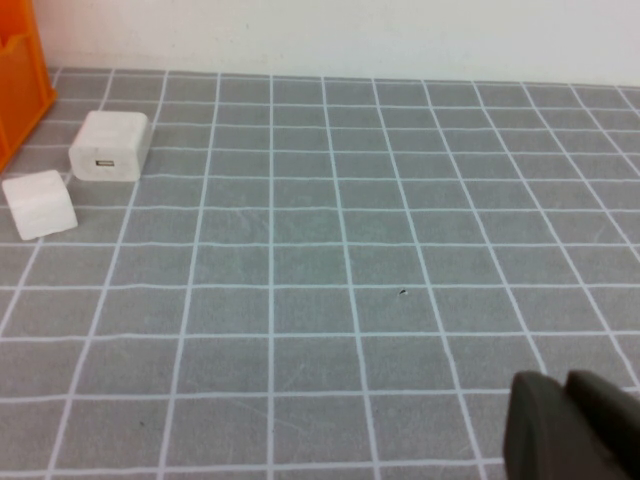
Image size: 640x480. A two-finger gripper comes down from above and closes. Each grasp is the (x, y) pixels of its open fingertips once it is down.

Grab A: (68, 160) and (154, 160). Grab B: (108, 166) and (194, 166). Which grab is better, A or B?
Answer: A

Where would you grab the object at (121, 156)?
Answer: [[59, 167], [165, 147]]

